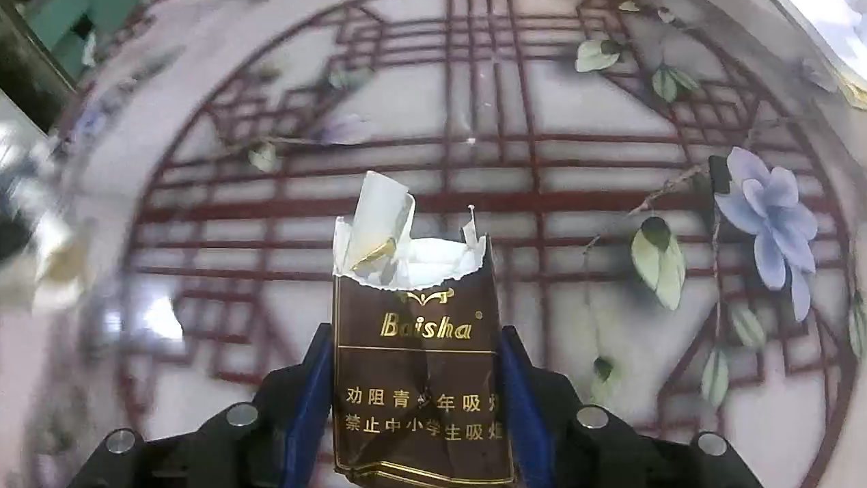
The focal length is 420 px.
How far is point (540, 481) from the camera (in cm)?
6.6
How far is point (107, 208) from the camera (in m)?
0.244
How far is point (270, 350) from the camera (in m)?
0.177
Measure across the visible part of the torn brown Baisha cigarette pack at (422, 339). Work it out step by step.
True size ≈ 4.2 cm
Opposite edges: (335, 342), (498, 337)
Size in the image = √((498 - 335)² + (342 - 337)²) = 163 px
